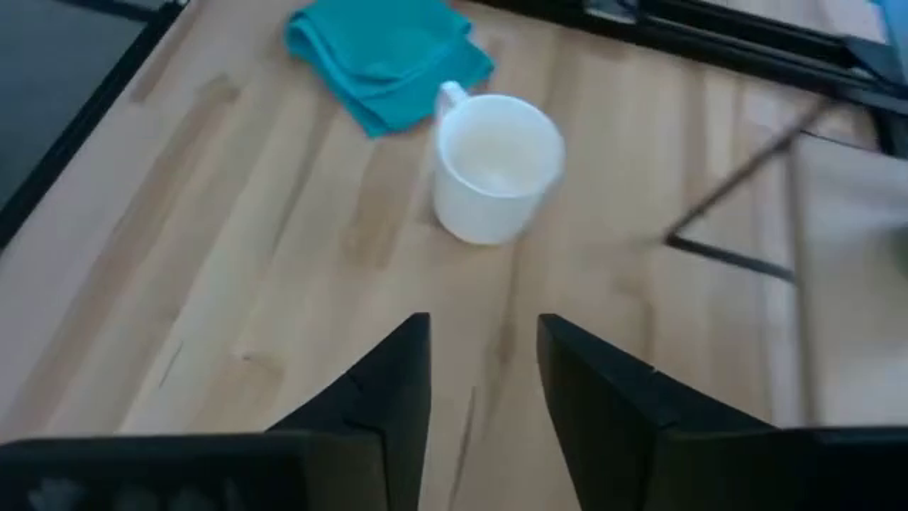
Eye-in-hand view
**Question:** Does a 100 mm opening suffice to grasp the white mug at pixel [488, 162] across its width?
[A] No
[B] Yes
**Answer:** B

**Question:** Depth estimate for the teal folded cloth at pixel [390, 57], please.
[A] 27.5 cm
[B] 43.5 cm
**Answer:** B

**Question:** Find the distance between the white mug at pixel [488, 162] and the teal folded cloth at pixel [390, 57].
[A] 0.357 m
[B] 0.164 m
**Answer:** B

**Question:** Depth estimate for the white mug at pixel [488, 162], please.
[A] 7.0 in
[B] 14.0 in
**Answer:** B

